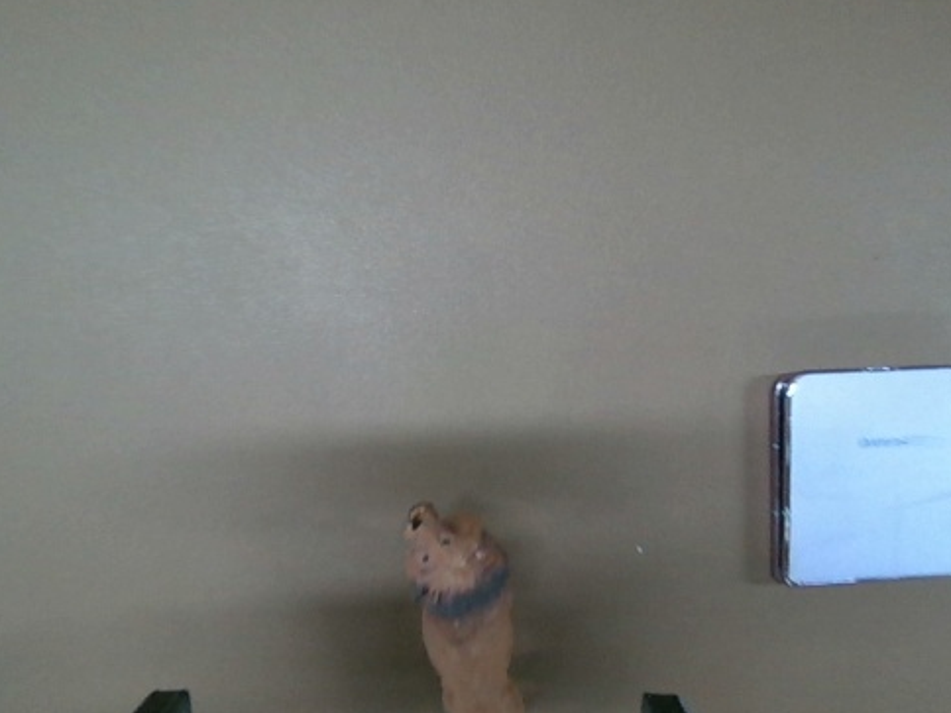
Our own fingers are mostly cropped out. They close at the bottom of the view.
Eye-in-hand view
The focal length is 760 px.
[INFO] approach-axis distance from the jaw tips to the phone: 13.7 centimetres
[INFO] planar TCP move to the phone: 16.7 centimetres to the right, then 4.3 centimetres up
